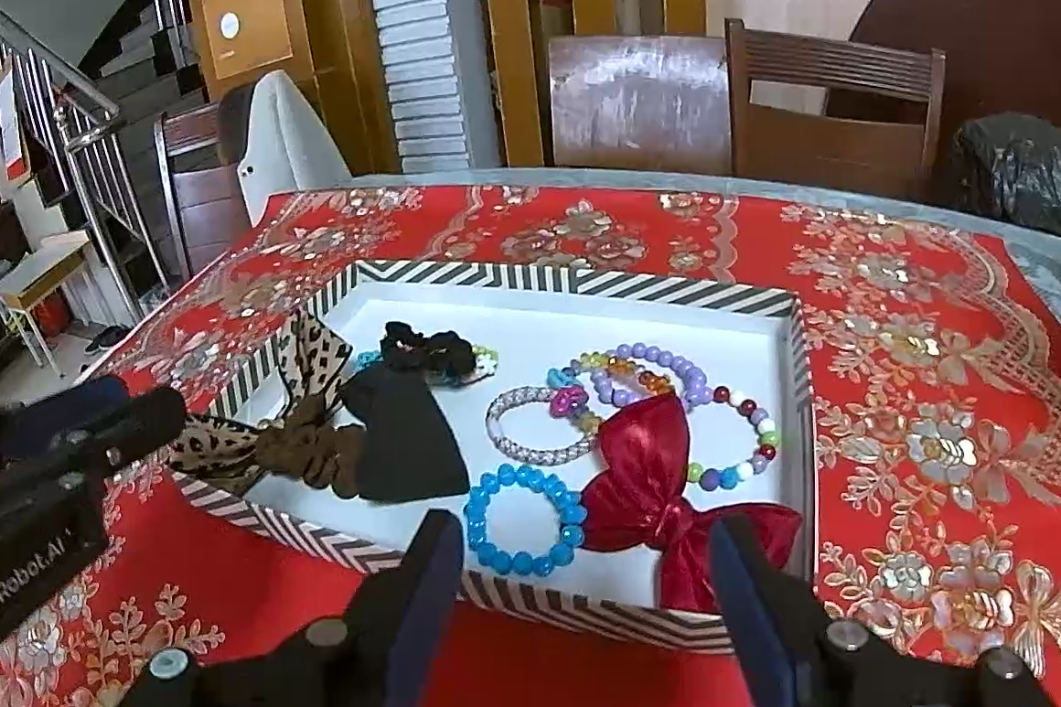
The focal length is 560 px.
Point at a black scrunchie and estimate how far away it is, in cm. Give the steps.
Position in the image: (445, 354)
Edge pixels: (380, 343), (475, 360)
Size in pixels = sqrt((475 - 380)^2 + (360 - 343)^2) = 97 px
Real size: about 5.7 cm
Distance = focal length * real size / size in pixels = 560 * 5.7 / 97 = 32.9 cm
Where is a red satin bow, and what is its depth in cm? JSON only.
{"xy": [633, 503], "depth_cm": 24.4}
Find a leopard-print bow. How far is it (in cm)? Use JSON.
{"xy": [227, 454], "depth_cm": 26.1}
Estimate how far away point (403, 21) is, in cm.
97.8
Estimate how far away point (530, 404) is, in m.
0.323
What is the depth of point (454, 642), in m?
0.214
